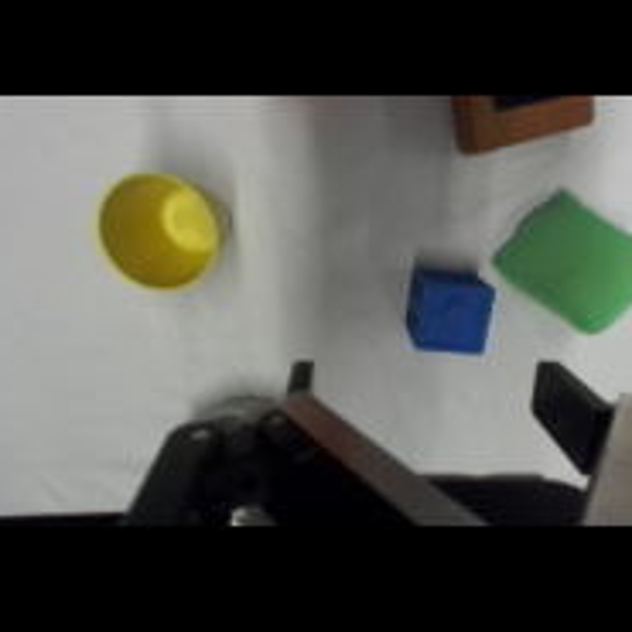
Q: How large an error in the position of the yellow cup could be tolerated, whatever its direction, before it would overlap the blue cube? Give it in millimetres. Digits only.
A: 149
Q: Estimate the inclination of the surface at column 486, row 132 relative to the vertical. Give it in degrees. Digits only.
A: 89
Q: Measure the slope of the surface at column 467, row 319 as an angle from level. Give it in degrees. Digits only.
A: 1
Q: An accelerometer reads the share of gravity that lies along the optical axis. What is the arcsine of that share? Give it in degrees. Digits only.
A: 72
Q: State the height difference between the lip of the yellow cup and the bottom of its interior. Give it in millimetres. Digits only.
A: 74
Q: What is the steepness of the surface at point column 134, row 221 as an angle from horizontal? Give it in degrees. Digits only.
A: 83
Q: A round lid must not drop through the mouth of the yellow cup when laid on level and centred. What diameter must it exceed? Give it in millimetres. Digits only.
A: 73
